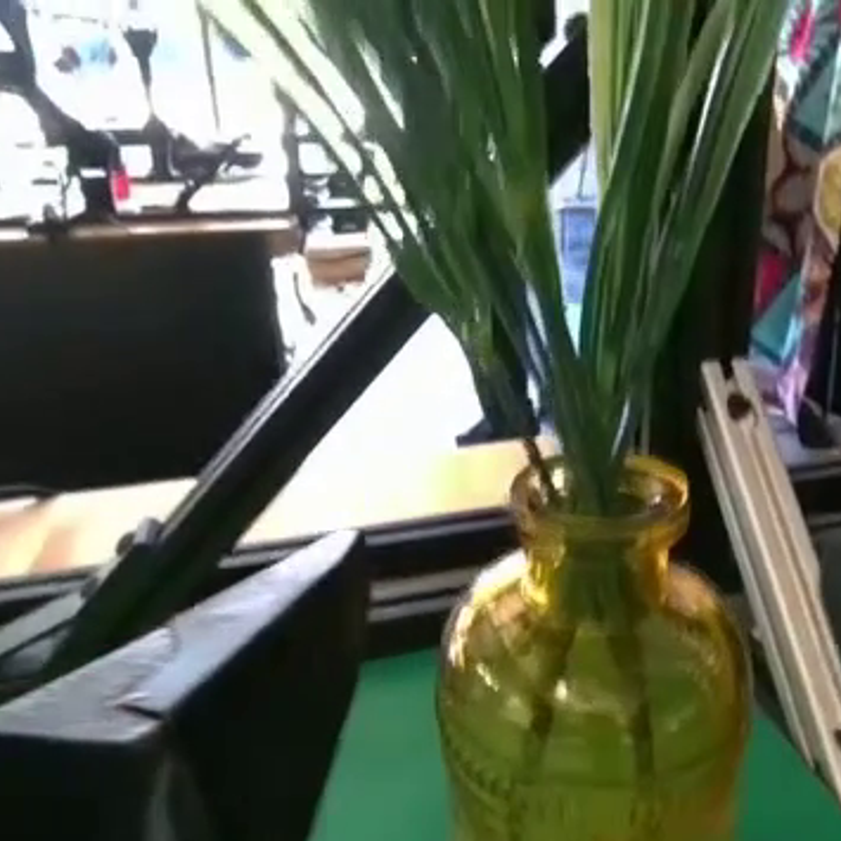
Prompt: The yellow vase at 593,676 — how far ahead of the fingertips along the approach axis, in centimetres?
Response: Approx. 2.1 centimetres.

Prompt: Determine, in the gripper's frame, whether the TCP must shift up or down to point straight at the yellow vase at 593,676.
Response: Down.

